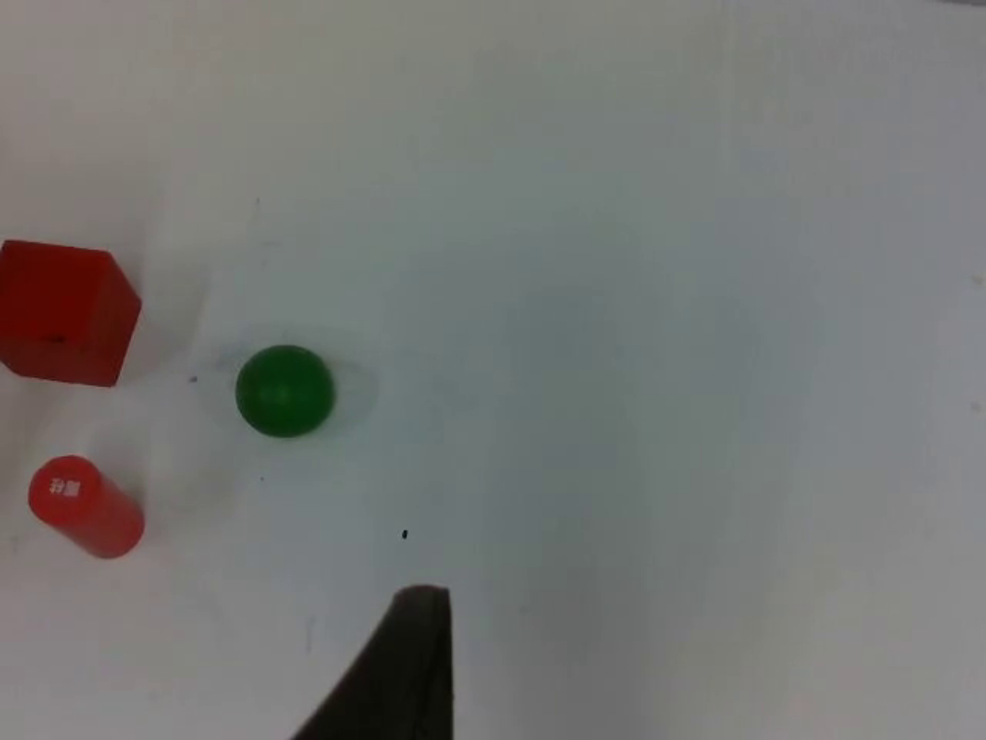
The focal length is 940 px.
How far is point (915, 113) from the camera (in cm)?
54.4
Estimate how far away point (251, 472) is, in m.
0.44
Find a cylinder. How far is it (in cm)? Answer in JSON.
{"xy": [85, 504], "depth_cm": 37.0}
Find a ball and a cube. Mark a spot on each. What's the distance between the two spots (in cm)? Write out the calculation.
Ball: at (284, 390), depth ≈ 41.6 cm
Cube: at (63, 312), depth ≈ 41.4 cm
Difference across the image ≈ 10.1 cm
Depth difference = 41.6 − 41.4 = 0.2 cm
Straight-line distance = √(difference across the image² + depth difference²) = √(10.1² + 0.2²) = 10.1 cm
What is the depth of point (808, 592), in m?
0.42
